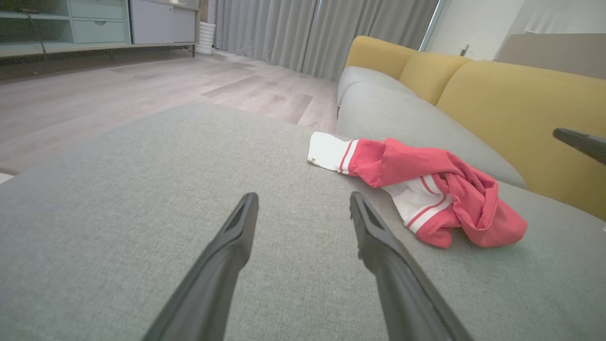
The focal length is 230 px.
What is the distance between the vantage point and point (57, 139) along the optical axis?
2.796 ft

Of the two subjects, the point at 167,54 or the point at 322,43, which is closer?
the point at 167,54

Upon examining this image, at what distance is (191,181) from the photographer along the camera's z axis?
10.23 inches

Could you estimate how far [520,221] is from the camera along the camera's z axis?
0.899 ft

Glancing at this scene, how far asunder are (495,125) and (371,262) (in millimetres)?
1198

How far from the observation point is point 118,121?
42.17 inches

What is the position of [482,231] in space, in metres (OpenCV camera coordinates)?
(0.181, 0.051, 0.228)

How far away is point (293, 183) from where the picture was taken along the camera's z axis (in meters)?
0.291

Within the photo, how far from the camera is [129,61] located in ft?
6.435

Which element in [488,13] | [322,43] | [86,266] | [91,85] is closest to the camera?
[86,266]

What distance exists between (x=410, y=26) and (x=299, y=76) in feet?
5.455

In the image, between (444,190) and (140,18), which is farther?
(140,18)

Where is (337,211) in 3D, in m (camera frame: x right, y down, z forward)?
(0.039, 0.035, 0.266)

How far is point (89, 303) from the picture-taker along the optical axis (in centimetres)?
15.4

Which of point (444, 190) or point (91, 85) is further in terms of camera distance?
point (91, 85)

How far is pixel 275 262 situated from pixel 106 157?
0.248 m

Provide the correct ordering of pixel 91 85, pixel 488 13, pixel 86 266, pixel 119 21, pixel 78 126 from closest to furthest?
pixel 86 266
pixel 78 126
pixel 91 85
pixel 119 21
pixel 488 13

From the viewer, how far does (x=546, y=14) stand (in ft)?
4.240

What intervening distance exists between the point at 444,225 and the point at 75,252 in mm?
343

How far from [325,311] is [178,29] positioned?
2910mm

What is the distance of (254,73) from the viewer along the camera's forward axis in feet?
8.810

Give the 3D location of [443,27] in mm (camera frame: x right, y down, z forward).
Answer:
(1614, -1769, 2580)

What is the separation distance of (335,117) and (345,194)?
5.694 feet
